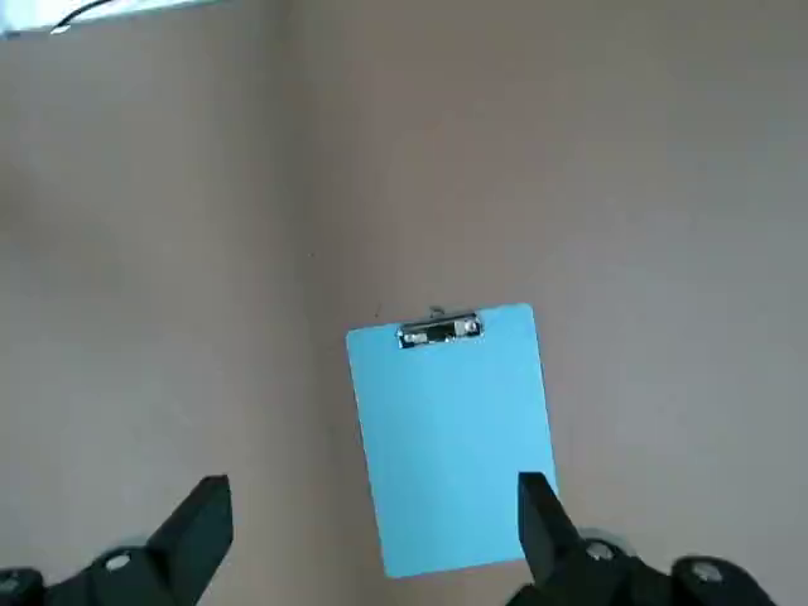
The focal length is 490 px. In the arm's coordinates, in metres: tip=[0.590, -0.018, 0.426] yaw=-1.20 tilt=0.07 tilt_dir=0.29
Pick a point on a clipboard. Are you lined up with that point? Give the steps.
Clipboard: pixel (447, 385)
Spot straight below the gripper: (397, 336)
Gap right in the image ~ 0.058 m
Gap up in the image ~ -0.060 m
Image right, in the arm's axes = (cos(yaw), sin(yaw)) = (cos(-1.20), sin(-1.20)) = (0.362, -0.932)
Image up, in the arm's axes = (-sin(yaw), cos(yaw)) = (0.932, 0.362)
Move = gap right * image right + gap up * image up = 0.058 * (0.362, -0.932) + (-0.060) * (0.932, 0.362) = (-0.035, -0.076) m
Target = tip + move = (0.590, -0.018) + (-0.035, -0.076) = (0.555, -0.094) m
Distance to move = sqrt((-0.035)**2 + (-0.076)**2) = 0.084 m
Lined up (within 0.02 m)? 0.084 >= 0.02, so no
